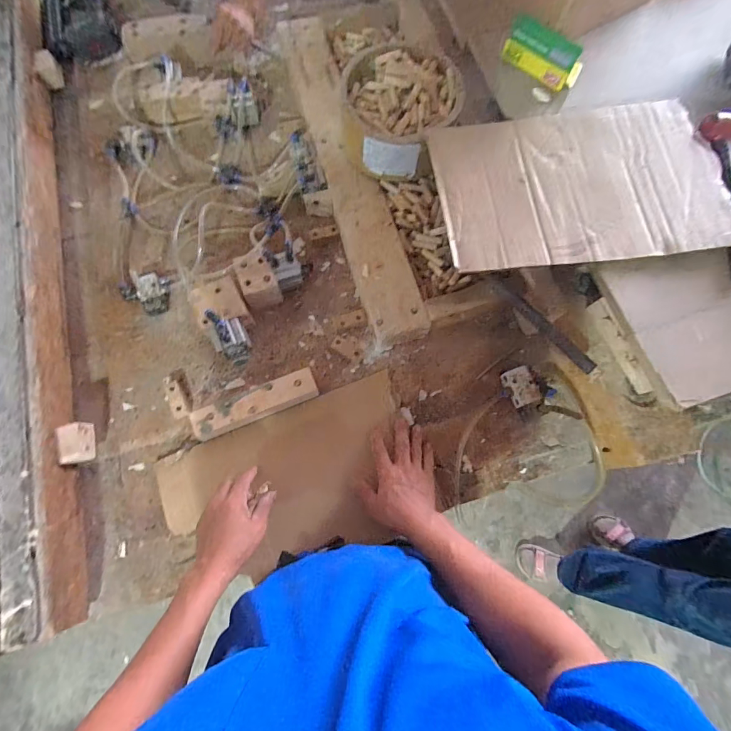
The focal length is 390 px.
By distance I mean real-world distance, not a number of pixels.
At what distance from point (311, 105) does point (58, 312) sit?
0.653 m

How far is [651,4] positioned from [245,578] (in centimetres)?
130.4

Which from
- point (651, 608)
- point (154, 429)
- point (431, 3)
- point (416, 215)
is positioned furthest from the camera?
point (651, 608)

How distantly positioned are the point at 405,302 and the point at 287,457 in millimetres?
343

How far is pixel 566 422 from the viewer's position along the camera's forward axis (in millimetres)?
684

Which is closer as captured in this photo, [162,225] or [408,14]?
[162,225]

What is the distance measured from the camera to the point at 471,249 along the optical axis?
0.592 meters

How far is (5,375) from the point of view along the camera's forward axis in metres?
0.607

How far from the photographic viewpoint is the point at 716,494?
145.1cm

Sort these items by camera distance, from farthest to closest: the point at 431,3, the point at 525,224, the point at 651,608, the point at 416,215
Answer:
the point at 651,608, the point at 431,3, the point at 416,215, the point at 525,224

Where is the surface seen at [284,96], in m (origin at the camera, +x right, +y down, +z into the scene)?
(-0.189, -0.624, 0.897)

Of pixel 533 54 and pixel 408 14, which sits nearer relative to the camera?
pixel 533 54

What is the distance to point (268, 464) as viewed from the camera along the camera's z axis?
66.3cm

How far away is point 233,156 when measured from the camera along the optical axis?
2.662ft

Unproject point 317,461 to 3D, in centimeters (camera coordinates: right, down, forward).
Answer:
(-8.2, 16.5, 66.1)

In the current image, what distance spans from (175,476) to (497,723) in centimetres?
57.9

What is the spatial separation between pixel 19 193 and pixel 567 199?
3.107 ft

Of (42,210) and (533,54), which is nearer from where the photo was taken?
(533,54)

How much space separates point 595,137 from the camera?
2.100ft

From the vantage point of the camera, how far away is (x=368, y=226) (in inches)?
28.80

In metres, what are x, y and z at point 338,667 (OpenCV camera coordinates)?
(-0.018, 0.203, 0.260)

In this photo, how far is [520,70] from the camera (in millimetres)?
684

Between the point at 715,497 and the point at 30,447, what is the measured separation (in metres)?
2.060
